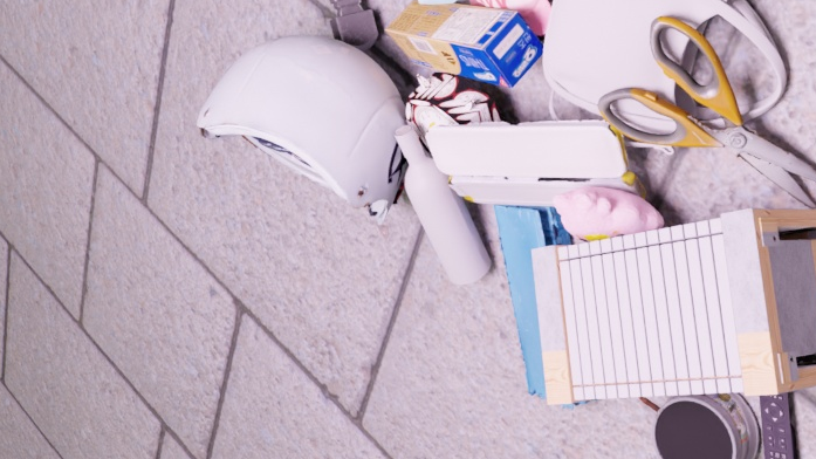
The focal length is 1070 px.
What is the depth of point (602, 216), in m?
0.999
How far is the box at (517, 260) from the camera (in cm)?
117.1
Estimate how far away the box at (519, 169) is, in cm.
106.8
